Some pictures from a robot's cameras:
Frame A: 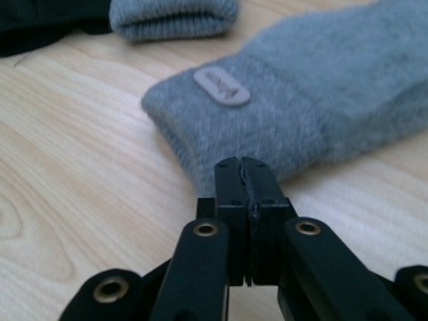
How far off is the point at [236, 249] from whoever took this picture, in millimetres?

77 millimetres

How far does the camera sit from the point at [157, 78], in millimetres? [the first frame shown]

190 millimetres

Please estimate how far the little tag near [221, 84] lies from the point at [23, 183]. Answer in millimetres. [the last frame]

118 millimetres

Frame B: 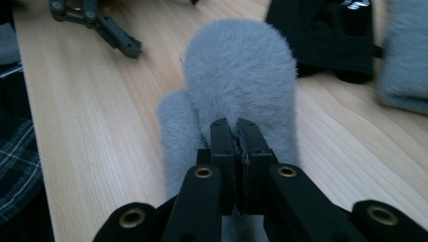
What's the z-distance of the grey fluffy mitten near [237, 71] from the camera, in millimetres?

142 millimetres

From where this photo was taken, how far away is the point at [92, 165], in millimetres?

165 millimetres

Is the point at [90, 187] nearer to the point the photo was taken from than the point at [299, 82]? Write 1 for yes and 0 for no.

1

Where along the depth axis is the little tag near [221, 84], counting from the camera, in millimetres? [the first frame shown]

147 millimetres

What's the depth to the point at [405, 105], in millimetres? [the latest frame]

159 millimetres

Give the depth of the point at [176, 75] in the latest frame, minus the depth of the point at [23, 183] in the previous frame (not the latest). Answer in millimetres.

44 millimetres

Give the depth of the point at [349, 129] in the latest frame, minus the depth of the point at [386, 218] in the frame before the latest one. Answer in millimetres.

23 millimetres

